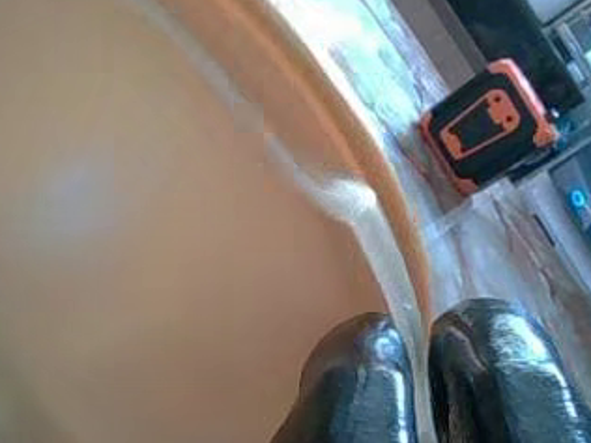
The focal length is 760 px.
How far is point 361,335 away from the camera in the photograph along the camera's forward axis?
0.302 ft

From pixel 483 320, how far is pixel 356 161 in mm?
30

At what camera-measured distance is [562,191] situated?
1.033 m

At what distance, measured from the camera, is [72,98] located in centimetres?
11.1

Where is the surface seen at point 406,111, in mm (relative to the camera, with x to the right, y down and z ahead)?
(97, -94, 654)

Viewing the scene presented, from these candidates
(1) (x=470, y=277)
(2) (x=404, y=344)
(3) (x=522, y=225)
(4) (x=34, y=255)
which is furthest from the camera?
(3) (x=522, y=225)

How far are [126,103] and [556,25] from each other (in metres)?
1.179

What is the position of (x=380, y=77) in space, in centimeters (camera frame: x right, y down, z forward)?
(7.3, -12.2, 64.8)

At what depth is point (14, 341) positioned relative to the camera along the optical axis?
0.121 meters

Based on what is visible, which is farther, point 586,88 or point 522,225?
point 586,88

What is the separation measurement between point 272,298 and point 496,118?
542 mm

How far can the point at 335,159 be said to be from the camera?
106 millimetres

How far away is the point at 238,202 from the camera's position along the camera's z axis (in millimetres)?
110

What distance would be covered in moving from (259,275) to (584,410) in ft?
0.181

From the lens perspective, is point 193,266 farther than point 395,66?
No

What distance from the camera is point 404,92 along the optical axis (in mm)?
686

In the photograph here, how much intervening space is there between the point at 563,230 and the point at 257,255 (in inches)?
39.03

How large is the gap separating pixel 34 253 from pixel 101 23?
0.035 metres

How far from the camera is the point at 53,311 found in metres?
0.119

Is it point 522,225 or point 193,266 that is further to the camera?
point 522,225

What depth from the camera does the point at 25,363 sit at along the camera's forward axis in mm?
122

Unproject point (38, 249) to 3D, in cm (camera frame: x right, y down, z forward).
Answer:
(-3.8, 0.4, 11.6)

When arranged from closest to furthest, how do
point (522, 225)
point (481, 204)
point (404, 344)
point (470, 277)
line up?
1. point (404, 344)
2. point (470, 277)
3. point (481, 204)
4. point (522, 225)
